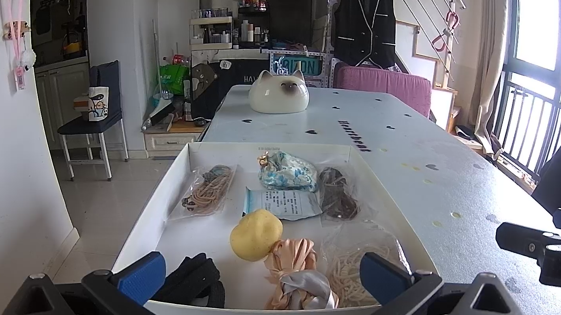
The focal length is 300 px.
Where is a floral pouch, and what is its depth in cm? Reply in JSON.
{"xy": [288, 172], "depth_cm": 40.7}
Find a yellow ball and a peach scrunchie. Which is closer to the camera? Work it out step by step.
Yellow ball: pixel (256, 233), depth ~ 27.5 cm
Peach scrunchie: pixel (295, 273), depth ~ 23.4 cm
Compare the depths: 23.4 < 27.5
Closer to the camera: peach scrunchie
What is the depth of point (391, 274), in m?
0.11
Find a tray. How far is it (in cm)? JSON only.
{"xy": [184, 157], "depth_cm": 44.6}
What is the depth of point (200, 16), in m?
1.95
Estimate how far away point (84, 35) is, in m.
1.89
